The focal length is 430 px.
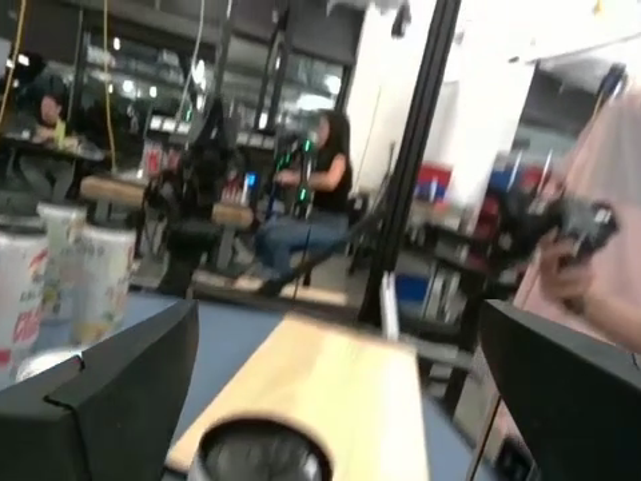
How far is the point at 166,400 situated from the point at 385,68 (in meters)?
4.854

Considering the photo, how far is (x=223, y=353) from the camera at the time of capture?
1.766ft

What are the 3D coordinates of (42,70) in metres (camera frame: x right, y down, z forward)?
(-2.664, -1.629, 3.986)

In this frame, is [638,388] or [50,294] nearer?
[638,388]

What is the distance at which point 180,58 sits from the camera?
4369 mm

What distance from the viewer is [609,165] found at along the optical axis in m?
1.973

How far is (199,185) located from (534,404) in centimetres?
61.4

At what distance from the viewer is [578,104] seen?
180.89 inches

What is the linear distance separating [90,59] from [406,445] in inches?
190.74

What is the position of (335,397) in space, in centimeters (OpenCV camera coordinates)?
(1.6, 17.1, 47.1)

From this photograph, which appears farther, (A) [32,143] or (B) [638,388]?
(A) [32,143]

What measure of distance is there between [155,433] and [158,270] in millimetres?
713

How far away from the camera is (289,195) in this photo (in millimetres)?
2645

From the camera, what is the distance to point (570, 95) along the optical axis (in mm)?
4565

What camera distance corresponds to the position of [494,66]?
412.4 cm

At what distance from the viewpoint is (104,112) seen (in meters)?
4.238

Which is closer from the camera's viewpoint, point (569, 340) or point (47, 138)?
point (569, 340)
